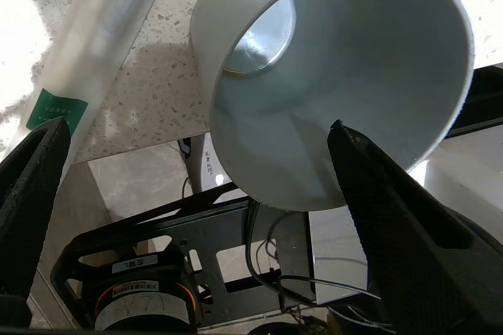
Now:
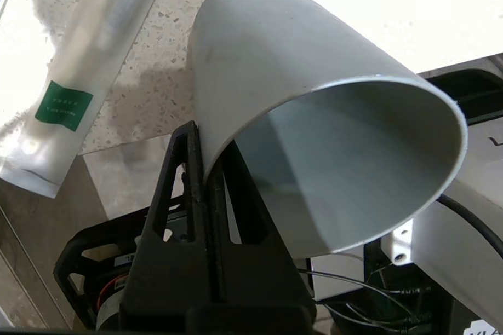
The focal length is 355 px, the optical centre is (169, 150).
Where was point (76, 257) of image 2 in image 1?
[73, 263]
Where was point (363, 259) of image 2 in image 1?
[367, 265]
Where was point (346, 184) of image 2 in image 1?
hidden
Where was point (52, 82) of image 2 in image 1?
[43, 90]
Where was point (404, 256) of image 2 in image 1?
hidden
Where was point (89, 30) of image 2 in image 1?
[82, 35]
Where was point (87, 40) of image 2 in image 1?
[80, 46]
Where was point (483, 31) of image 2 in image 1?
out of view
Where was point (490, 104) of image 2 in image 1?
out of view
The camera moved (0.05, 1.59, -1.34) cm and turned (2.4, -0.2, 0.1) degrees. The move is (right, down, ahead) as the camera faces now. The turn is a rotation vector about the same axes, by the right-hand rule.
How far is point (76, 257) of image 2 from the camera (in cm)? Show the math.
Same point in image 1: (73, 263)
Lens distortion: small
With the camera's turn undone = (73, 263) rotated by (-2.4, 0.2, -0.1) degrees = (73, 280)
Parallax in y = 280 - 257 = 23 px
Pixels from centre = 280 - 150 = 130 px
Depth = (focal length * move down - pixels from centre * move ahead) / parallax = (355 * 1.59 - 130 * (-1.34)) / 23 = (564.45 - (-174.2)) / 23 = 738.65 / 23 = 32.1 cm
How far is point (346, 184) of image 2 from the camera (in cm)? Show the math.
Same point in image 1: hidden, so can't triangulate
Estimated depth: about 14.8 cm
